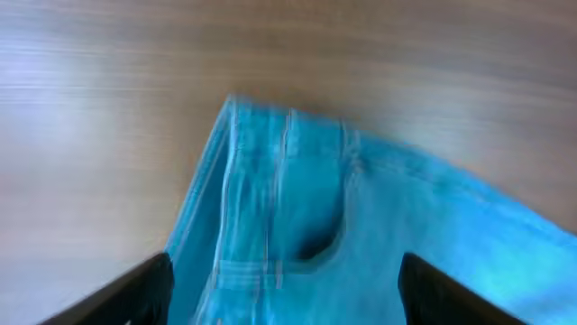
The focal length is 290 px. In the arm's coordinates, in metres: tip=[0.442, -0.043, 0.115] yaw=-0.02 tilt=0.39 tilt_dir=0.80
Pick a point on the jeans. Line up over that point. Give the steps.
Jeans: at (297, 199)
Spot straight below the gripper: (243, 183)
Offset right in the image ≈ 0.041 m
Offset up in the image ≈ -0.015 m
Image right, in the arm's axes = (cos(yaw), sin(yaw)) = (cos(-0.02), sin(-0.02)) = (1.000, -0.020)
Image up, in the arm's axes = (-sin(yaw), cos(yaw)) = (0.020, 1.000)
Move = offset right × image right + offset up × image up = 0.041 × (1.000, -0.020) + (-0.015) × (0.020, 1.000) = (0.041, -0.016) m
Goal = tip + move = (0.442, -0.043) + (0.041, -0.016) = (0.483, -0.059) m
Distance to move = √(0.041² + (-0.016)²) = 0.044 m
Lined up before the move (within 0.02 m)? 0.044 ≥ 0.02, so no
